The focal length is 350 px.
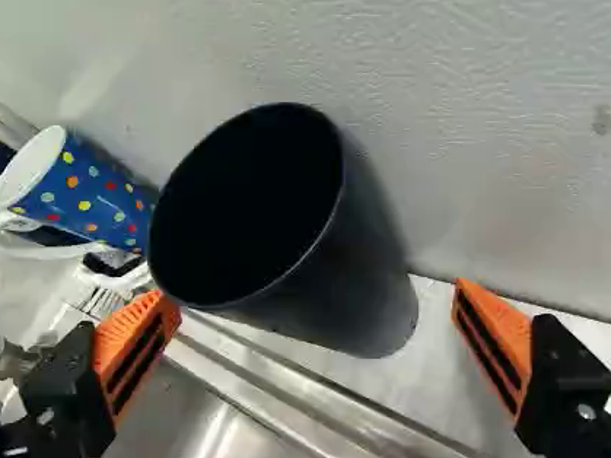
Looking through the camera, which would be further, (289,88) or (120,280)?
(120,280)

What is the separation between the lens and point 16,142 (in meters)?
0.381

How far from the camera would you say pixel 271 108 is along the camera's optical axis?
0.144m

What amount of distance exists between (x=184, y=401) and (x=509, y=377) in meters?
0.442

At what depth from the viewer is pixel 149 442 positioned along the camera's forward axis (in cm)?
44.2

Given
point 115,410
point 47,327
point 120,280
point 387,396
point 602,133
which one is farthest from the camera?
point 47,327

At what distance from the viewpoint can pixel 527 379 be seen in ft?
0.383

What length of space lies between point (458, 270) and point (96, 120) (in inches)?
11.44

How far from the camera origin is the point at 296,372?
0.876ft

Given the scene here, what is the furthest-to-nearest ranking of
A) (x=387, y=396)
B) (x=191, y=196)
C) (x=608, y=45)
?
(x=387, y=396) > (x=191, y=196) > (x=608, y=45)

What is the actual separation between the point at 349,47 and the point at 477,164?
0.064 metres

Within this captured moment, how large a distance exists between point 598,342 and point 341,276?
17.3 centimetres

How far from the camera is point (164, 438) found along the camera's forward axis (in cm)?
45.5

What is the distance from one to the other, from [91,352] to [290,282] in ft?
0.251

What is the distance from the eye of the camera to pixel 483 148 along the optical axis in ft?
0.384

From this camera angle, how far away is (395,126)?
0.414 ft

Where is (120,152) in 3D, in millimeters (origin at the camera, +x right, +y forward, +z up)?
(-174, 326, 72)

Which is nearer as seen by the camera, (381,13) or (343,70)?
(381,13)

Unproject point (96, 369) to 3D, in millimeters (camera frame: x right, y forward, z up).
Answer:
(-70, 120, -47)

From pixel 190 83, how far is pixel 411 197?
0.393ft

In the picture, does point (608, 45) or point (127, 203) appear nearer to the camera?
point (608, 45)

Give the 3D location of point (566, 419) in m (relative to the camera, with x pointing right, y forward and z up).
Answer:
(0.077, 0.103, -0.056)

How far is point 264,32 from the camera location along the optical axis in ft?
0.368
